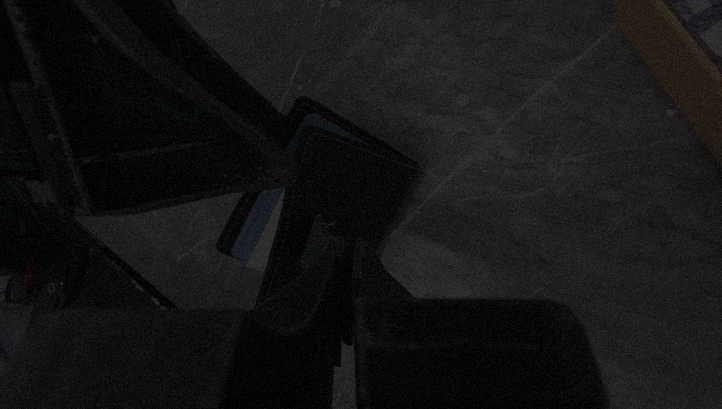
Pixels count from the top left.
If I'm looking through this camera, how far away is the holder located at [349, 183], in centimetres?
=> 19.1
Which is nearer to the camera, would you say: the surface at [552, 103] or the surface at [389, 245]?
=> surface at [552, 103]
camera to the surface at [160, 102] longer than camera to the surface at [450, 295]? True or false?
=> false
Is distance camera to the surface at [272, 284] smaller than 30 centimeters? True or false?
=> true
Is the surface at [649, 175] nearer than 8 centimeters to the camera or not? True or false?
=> false
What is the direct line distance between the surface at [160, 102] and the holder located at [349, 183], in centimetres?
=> 9.2
